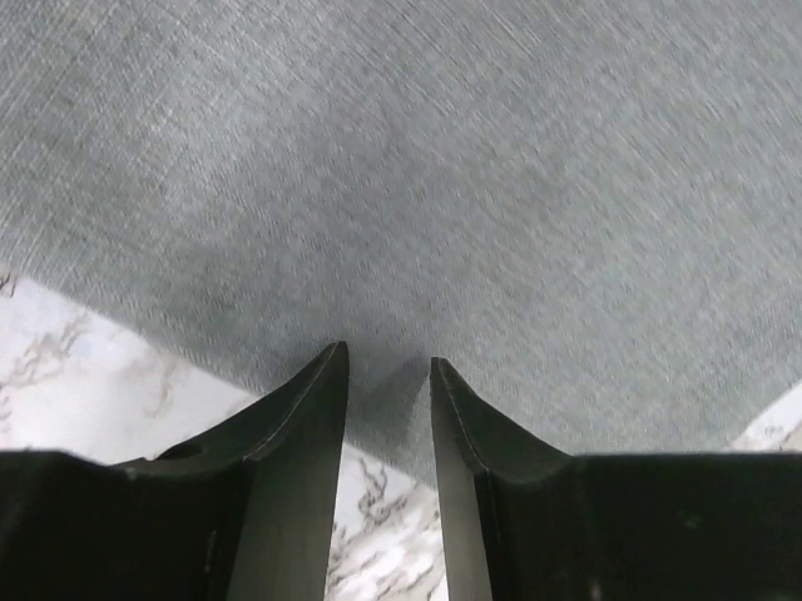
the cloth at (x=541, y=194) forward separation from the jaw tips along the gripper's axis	3.6 centimeters
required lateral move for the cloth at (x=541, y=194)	right
